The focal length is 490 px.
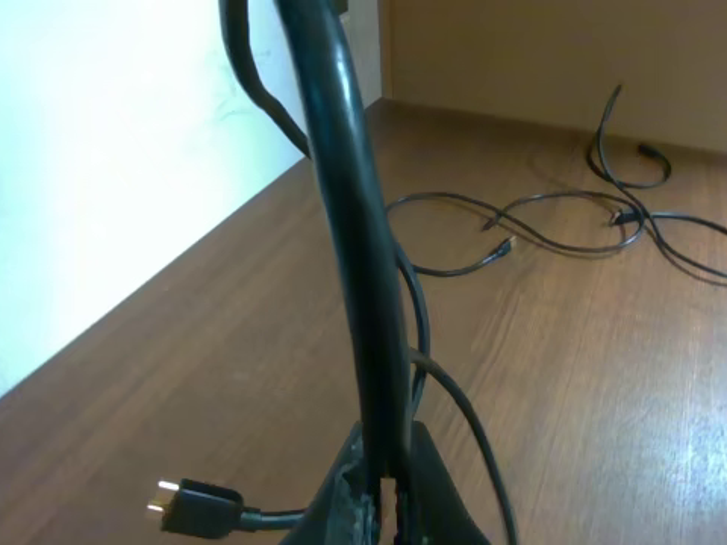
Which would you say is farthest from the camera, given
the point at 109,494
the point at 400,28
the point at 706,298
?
the point at 400,28

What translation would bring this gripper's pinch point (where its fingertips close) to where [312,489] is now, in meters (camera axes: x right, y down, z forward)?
(-0.047, 0.142, 0.305)

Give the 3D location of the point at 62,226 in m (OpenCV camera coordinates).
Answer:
(-0.297, -0.046, 0.508)

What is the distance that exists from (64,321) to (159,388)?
138 millimetres

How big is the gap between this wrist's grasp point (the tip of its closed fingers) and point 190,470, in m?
0.385

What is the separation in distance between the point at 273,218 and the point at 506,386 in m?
0.407

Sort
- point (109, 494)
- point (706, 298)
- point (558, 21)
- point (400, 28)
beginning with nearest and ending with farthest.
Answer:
point (109, 494)
point (706, 298)
point (558, 21)
point (400, 28)

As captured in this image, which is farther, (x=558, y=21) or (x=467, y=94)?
(x=467, y=94)

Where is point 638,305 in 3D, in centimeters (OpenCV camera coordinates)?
(30.7, 3.6, 52.5)

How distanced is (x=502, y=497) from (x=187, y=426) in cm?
28.2

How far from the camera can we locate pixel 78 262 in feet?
1.748

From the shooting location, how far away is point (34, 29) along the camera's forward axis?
0.440 m

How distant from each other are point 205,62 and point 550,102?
60.1 cm

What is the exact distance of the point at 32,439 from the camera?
459 millimetres

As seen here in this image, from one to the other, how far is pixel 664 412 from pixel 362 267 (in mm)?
467

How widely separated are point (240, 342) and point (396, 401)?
0.480m

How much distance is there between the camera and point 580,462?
39.5 cm

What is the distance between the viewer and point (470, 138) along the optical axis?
2.839ft

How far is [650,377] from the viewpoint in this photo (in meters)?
0.452

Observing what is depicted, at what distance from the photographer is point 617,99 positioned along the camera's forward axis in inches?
32.09

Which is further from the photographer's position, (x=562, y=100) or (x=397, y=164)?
(x=562, y=100)

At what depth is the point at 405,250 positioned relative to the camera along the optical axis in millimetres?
632

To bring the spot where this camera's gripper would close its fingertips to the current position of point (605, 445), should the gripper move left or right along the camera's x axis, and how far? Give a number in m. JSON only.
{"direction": "right", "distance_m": 0.201}

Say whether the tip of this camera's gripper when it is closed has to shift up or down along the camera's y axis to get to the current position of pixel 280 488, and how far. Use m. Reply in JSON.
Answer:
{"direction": "down", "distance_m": 0.142}

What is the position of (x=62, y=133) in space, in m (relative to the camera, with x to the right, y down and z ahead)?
(-0.284, -0.131, 0.484)

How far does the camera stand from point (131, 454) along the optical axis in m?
0.439

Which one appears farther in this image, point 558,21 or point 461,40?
point 461,40
